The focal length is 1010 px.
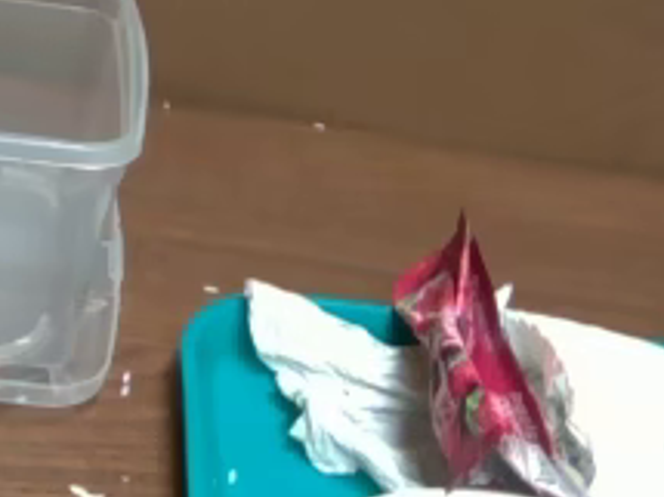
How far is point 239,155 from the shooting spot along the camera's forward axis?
0.565 meters

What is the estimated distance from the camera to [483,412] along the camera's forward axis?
349 millimetres

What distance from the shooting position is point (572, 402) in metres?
0.360

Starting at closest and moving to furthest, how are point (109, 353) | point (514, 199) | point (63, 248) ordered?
point (63, 248), point (109, 353), point (514, 199)

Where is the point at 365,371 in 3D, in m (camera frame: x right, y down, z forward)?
(0.010, 0.047, 0.396)

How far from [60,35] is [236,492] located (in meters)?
0.226

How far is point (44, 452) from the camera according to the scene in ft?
1.086

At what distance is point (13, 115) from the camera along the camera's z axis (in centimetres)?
46.7

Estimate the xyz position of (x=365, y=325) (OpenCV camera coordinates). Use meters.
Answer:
(0.011, 0.031, 0.425)

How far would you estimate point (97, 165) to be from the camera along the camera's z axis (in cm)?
30.0

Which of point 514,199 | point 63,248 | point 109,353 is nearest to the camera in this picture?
point 63,248

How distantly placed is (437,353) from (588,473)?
6.0 cm

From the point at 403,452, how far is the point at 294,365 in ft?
0.173

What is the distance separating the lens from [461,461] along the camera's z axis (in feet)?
1.137

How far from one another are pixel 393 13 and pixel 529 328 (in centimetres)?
27.8

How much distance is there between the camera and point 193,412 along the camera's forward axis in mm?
352

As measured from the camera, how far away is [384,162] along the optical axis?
0.602 meters

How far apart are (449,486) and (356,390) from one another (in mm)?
51

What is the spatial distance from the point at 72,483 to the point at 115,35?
0.626 ft

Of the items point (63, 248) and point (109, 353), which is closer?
point (63, 248)

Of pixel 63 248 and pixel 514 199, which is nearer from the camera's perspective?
pixel 63 248

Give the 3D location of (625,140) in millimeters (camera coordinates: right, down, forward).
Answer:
(175, -68, 685)
